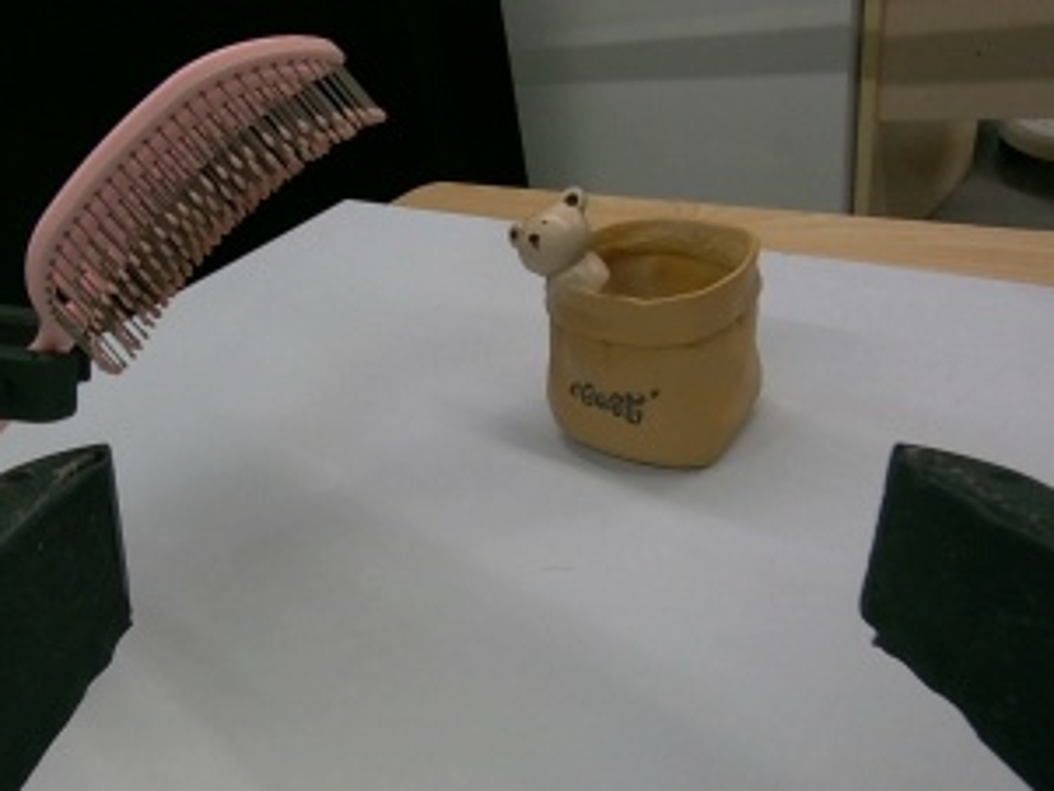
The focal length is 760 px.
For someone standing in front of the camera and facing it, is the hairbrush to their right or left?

Right

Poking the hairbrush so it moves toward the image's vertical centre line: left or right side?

Left

